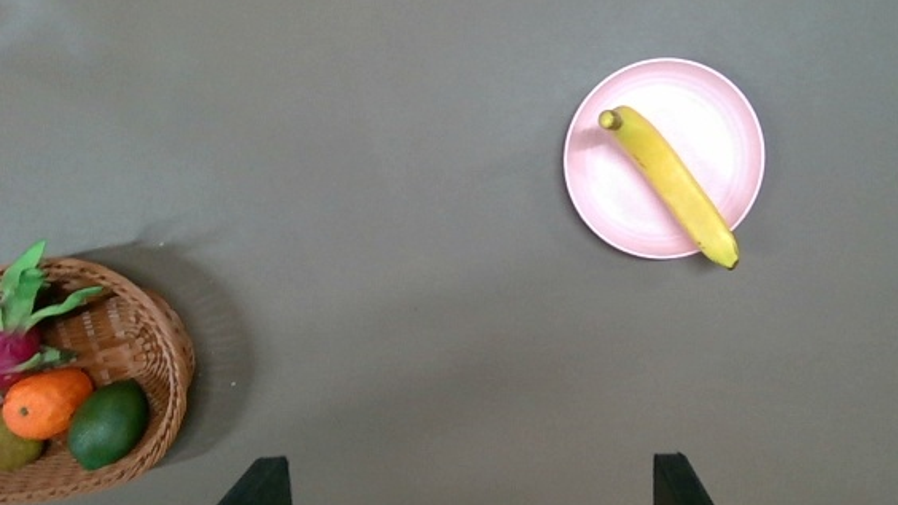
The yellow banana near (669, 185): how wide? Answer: 3.8 centimeters
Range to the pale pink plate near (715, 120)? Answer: 61.3 centimeters
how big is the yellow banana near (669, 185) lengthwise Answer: 18.9 centimeters
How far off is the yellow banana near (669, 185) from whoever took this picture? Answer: 58.2 centimeters
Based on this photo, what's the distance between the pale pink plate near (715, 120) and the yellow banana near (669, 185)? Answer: 9.2 centimeters
